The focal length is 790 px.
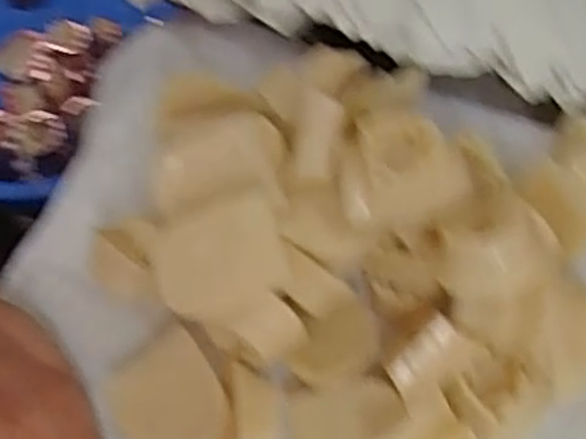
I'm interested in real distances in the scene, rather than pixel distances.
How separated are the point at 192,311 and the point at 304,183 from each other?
63 millimetres

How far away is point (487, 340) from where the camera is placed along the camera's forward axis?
29.1 centimetres

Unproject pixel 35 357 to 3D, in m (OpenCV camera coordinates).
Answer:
(-0.101, 0.053, 0.328)

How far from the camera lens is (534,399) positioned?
0.316 m

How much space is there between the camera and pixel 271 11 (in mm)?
381

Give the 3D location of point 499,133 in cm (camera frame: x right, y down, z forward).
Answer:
(10.2, -4.3, 38.3)

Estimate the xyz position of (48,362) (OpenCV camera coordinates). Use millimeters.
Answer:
(-96, 55, 329)

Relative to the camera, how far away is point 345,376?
317 millimetres

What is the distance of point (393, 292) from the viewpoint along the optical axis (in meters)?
0.335

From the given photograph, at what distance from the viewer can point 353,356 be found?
0.318m

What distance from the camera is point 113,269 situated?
322 millimetres

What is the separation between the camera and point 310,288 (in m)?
0.321

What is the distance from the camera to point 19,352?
327mm
